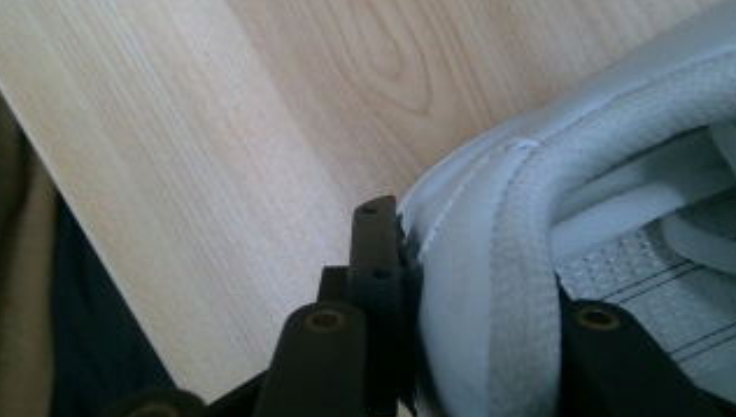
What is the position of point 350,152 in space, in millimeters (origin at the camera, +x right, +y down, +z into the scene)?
(-5, -17, 158)

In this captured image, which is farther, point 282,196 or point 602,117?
point 282,196

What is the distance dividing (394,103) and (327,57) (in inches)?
1.01

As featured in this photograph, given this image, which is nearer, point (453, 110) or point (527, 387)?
point (527, 387)

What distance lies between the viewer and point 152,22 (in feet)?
0.536

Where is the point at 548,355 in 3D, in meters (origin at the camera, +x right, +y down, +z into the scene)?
(0.023, 0.019, 0.064)

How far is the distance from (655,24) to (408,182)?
0.281ft

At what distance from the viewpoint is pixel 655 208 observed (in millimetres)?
111

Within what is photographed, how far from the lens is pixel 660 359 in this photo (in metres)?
0.060

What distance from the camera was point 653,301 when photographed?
5.54 inches

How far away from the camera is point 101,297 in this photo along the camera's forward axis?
0.244 m

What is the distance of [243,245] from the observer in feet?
0.542

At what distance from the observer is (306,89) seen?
0.520 ft

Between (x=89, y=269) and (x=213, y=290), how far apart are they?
109mm

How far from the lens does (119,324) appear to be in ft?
0.812

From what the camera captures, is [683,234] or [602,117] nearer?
[602,117]

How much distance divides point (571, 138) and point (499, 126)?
86 mm
